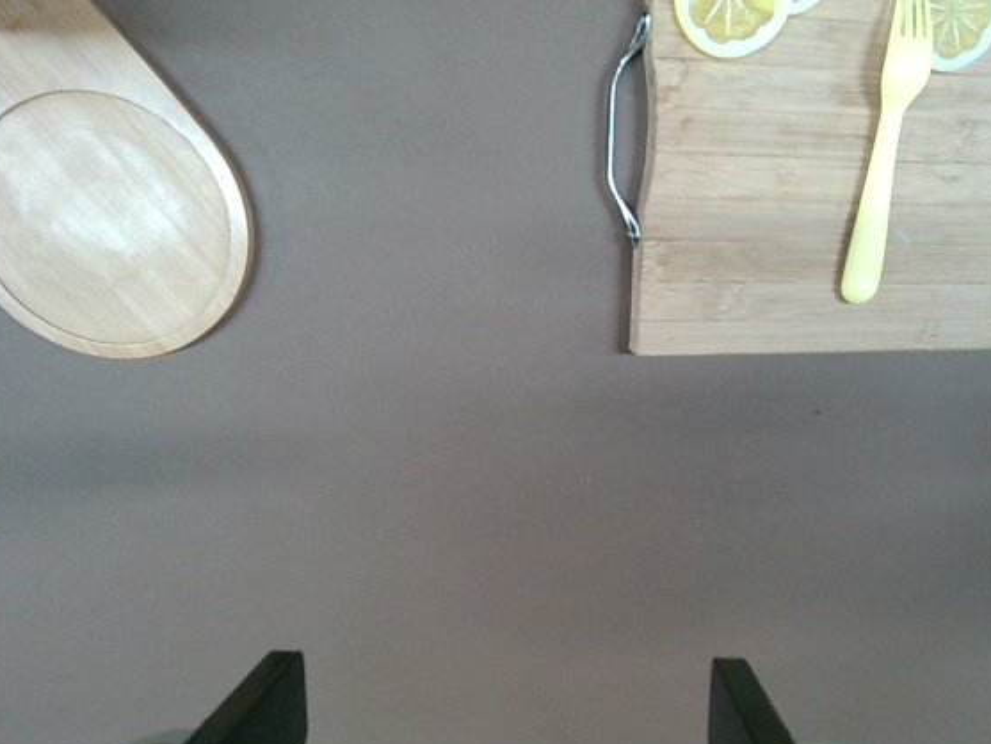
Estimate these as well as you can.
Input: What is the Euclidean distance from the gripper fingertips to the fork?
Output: 15.2 inches
